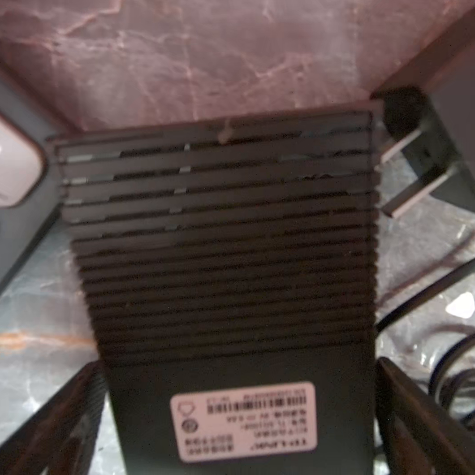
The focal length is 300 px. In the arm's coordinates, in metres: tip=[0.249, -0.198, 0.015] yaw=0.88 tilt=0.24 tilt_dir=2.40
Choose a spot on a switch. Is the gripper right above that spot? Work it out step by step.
Switch: pixel (230, 240)
Spot straight below the gripper: (235, 379)
Error right in the image ≈ -0.002 m
Error up in the image ≈ 0.049 m
Image right, in the arm's axes = (cos(yaw), sin(yaw)) = (cos(0.88), sin(0.88)) = (0.637, 0.771)
Image up, in the arm's axes = (-sin(yaw), cos(yaw)) = (-0.771, 0.637)
Move = error right * image right + error up * image up = -0.002 * (0.637, 0.771) + 0.049 * (-0.771, 0.637) = (-0.039, 0.030) m
New position = tip + move = (0.249, -0.198) + (-0.039, 0.030) = (0.210, -0.168) m
Distance to move = sqrt((-0.039)^2 + 0.030^2) = 0.049 m
Lined up (within 0.02 m)? 0.049 >= 0.02, so no
